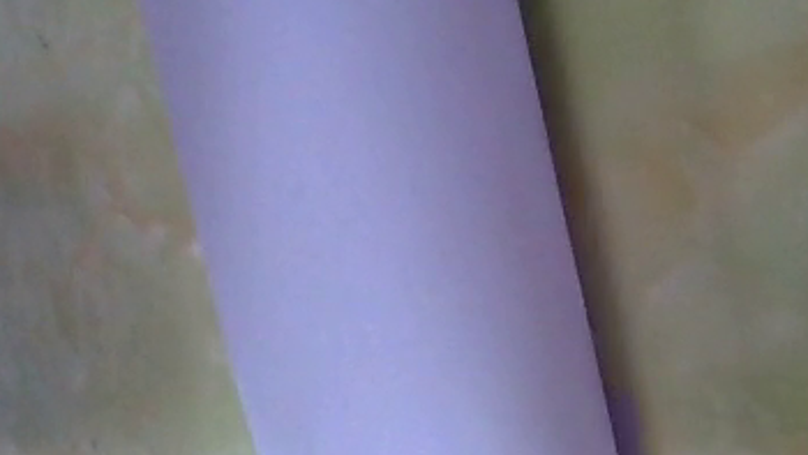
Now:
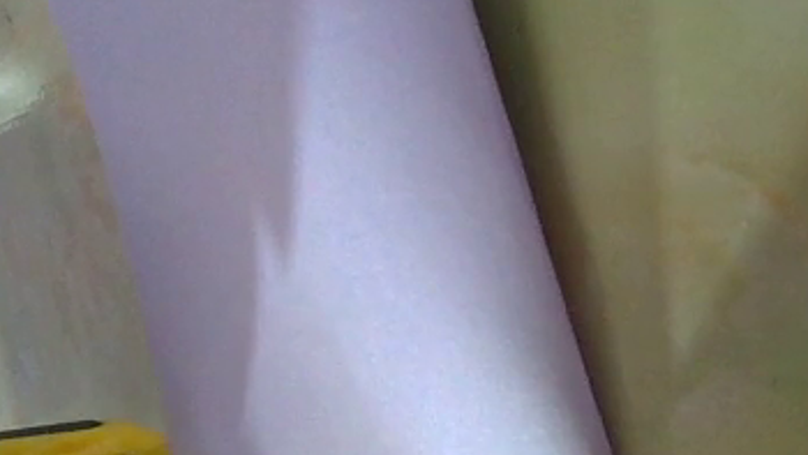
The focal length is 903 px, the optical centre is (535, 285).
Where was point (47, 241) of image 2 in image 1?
[54, 248]
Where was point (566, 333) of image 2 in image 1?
[581, 263]
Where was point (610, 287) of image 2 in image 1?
[616, 225]
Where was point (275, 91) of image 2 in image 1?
[343, 97]
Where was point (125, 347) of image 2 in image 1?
[137, 338]
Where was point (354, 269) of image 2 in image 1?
[402, 233]
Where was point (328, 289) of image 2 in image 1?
[376, 253]
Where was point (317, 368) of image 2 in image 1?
[356, 322]
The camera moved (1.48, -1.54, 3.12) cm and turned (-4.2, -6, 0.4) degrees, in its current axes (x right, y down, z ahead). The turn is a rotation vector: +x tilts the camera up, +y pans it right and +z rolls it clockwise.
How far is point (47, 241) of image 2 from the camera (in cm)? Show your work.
Same point in image 1: (54, 248)
Lens distortion: small
With the camera's turn undone = (54, 248) rotated by (4.2, 6, -0.4) degrees = (167, 188)
Parallax in x = 167 - 47 = 120 px
Pixels from centre = 167 - 535 = -368 px
Depth = (focal length · move right - pixels from centre · move ahead) / parallax = (903 · 1.48 - (-368) · 3.12) / 120 = (1336.44 - (-1148.16)) / 120 = 2484.6 / 120 = 20.7 cm
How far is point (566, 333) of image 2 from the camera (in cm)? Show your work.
Same point in image 1: (581, 263)
Lens distortion: small
With the camera's turn undone = (581, 263) rotated by (4.2, 6, -0.4) degrees = (677, 195)
Parallax in y = 195 - 333 = -138 px
Pixels from centre = 195 - 285 = -90 px
Depth = (focal length · move down - pixels from centre · move ahead) / parallax = (903 · (-1.54) - (-90) · 3.12) / (-138) = (-1390.62 - (-280.8)) / (-138) = -1109.82 / (-138) = 8.0 cm
